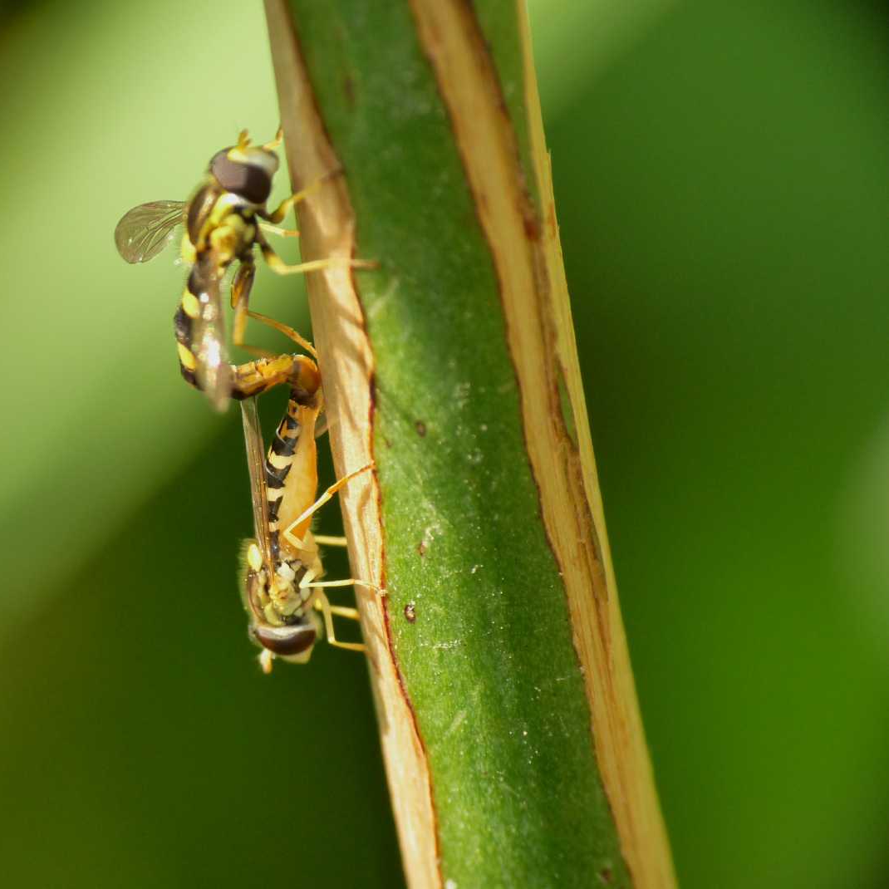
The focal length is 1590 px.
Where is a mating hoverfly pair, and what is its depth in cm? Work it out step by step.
Pixel: (214, 372)
Opposite edges: (210, 164), (305, 661)
Size in the image = sqrt((305 - 210)^2 + (661 - 164)^2) = 506 px
Real size ≈ 1.6 cm
Distance = focal length * real size / size in the image = 1590 * 1.6 / 506 = 5.0 cm
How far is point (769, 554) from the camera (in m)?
0.05
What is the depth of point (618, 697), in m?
0.04
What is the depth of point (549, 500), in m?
0.03
